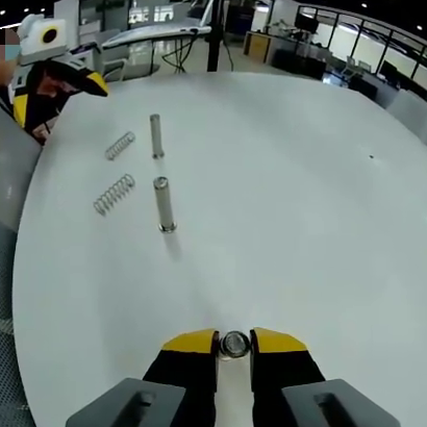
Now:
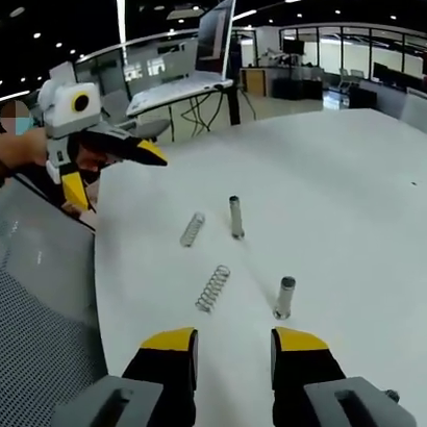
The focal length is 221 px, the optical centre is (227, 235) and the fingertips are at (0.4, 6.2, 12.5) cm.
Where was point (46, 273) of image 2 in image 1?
out of view
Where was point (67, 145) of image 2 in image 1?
[29, 71]
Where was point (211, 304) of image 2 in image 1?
[108, 207]
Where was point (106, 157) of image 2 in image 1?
[64, 85]
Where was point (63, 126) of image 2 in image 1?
[30, 55]
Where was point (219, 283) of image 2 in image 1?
[121, 191]
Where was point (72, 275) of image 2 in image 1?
[12, 182]
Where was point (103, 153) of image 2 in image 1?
[61, 81]
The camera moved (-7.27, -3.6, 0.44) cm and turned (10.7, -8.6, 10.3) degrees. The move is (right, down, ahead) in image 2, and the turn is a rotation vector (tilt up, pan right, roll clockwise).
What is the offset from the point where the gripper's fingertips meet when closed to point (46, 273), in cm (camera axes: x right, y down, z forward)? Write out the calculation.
In image 1: out of view, so can't triangulate
Depth ≈ 19.9 cm
Right of the camera ≈ -22.0 cm
Down from the camera ≈ 4.7 cm
From the fingertips = (right, down, depth) − fingertips = (-22.0, 4.7, 19.9) − (0.4, 6.2, 12.5) = (-22.4, -1.5, 7.4) cm
Is that point where the fingertips would close? no
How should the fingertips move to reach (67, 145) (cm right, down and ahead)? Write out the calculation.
In image 1: (29, 71)
Lens distortion: too large to triangulate
Depth ≈ 18.9 cm
Right of the camera ≈ -18.3 cm
Down from the camera ≈ -10.3 cm
From the fingertips = (right, down, depth) − fingertips = (-18.3, -10.3, 18.9) − (0.4, 6.2, 12.5) = (-18.7, -16.5, 6.4) cm
Is that point where the fingertips would close? no
